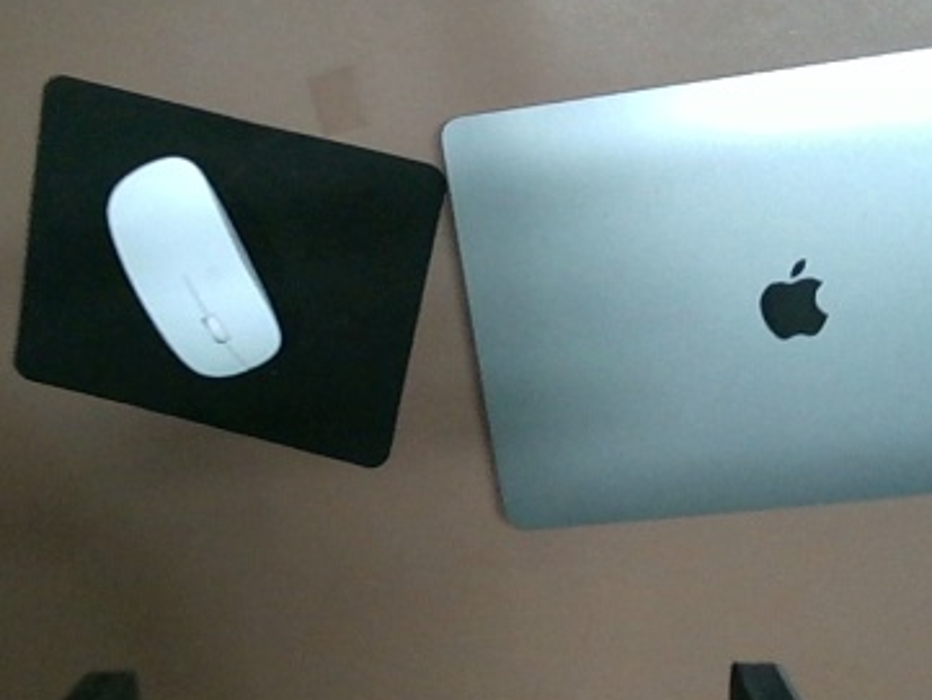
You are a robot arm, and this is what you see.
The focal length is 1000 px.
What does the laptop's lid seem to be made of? Silvery metal, likely aluminium
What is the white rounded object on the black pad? A computer mouse
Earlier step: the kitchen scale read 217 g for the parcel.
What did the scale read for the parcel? The scale read 217 g.
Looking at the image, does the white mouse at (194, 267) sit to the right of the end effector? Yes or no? No.
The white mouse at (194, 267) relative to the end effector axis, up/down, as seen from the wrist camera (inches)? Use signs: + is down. -2.2
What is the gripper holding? The gripper isn't holding anything.
